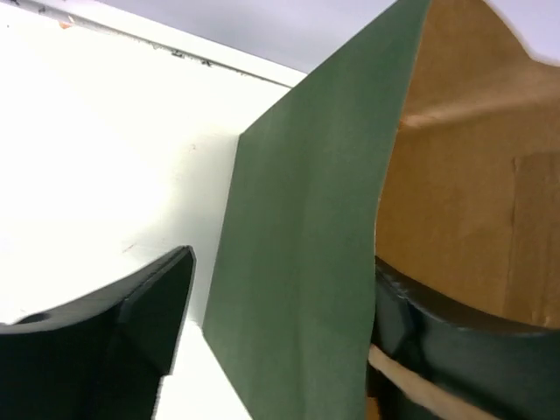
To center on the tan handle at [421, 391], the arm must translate right.
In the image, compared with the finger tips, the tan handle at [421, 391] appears lower.
